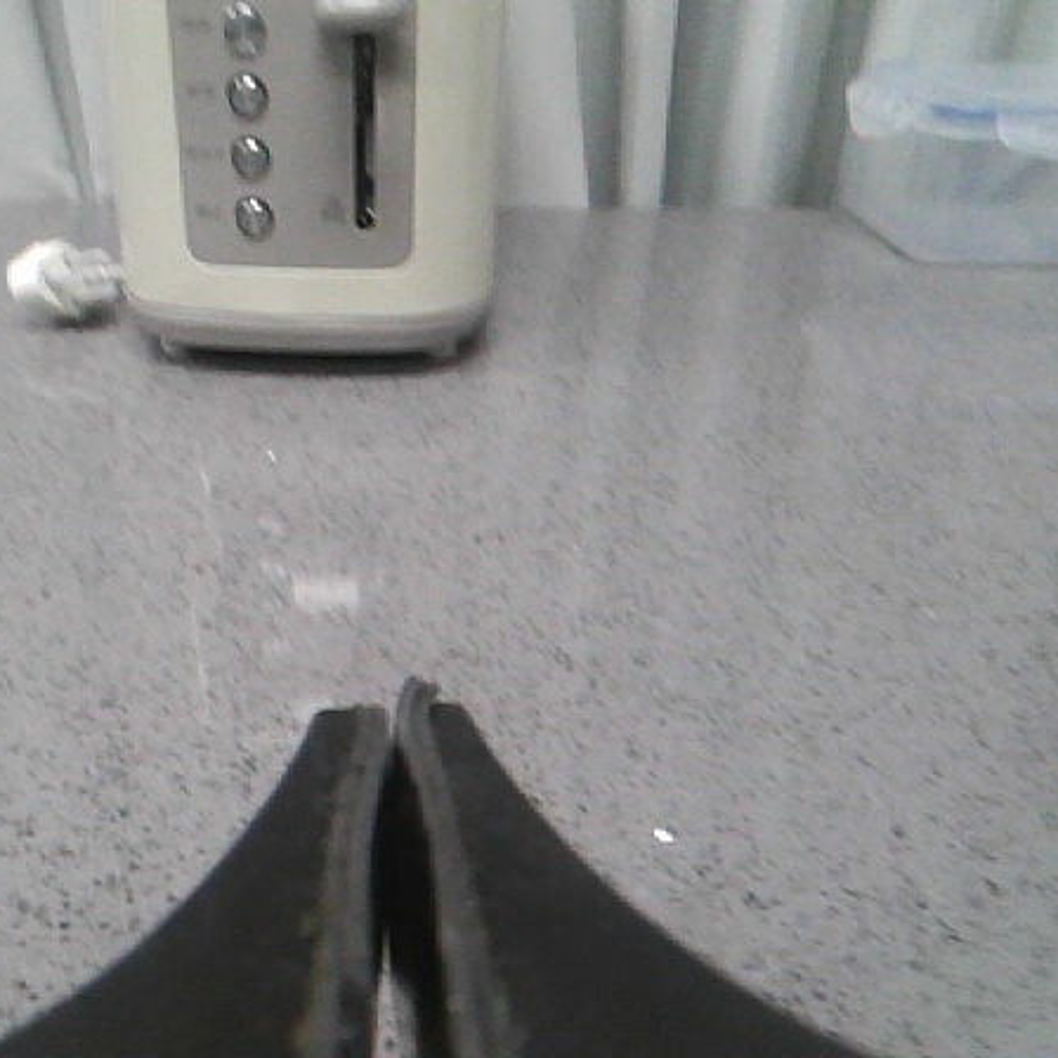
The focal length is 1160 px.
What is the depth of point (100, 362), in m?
0.470
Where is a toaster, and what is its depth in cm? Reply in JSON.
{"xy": [303, 142], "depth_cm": 40.6}
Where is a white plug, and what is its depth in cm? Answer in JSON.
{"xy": [62, 282], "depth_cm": 48.7}
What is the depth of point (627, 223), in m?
0.650
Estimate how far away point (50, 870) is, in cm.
23.8
